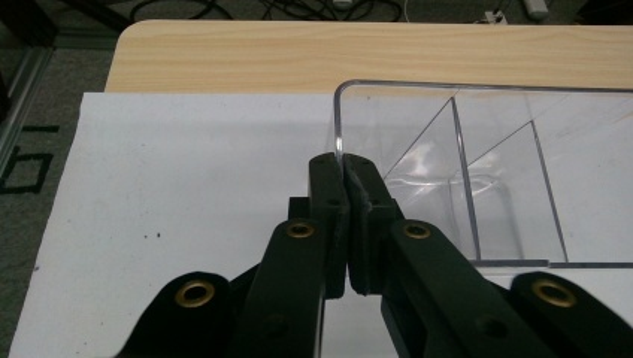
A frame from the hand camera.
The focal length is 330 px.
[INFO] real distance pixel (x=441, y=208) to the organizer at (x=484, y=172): 0.042 m
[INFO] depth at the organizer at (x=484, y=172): 0.213 m
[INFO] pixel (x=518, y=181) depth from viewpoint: 0.216 m
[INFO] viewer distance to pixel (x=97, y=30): 1.040 m
